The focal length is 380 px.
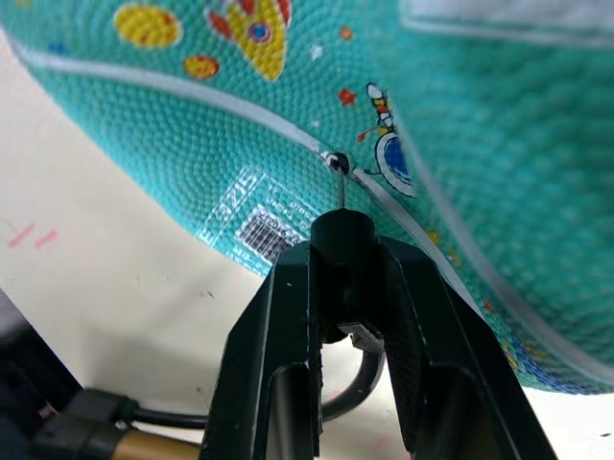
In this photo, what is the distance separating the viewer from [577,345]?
0.224ft

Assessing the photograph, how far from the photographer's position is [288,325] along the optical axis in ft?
0.21

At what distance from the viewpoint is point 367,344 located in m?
0.10

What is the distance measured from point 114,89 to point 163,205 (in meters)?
0.04

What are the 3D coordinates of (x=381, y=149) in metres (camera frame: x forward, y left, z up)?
(0.100, -0.019, 0.020)

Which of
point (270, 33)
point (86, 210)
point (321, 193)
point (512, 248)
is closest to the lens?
point (512, 248)

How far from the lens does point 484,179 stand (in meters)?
0.06

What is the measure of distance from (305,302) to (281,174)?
0.175ft

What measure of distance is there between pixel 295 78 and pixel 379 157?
0.099ft

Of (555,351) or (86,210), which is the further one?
(86,210)

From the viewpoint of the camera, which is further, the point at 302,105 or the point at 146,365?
the point at 146,365

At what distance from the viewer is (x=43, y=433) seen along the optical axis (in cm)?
18.7

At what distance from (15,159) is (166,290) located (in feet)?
0.38

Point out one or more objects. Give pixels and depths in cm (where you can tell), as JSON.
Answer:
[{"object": "ball", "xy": [479, 124]}, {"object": "black fitting", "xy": [343, 234], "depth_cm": 8.9}, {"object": "thin needle", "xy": [340, 186]}]

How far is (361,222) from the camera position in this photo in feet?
0.31

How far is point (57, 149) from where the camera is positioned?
0.21m

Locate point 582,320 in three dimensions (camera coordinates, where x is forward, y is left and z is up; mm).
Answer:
(64, -47, -16)

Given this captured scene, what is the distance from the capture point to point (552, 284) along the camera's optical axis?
6.4cm
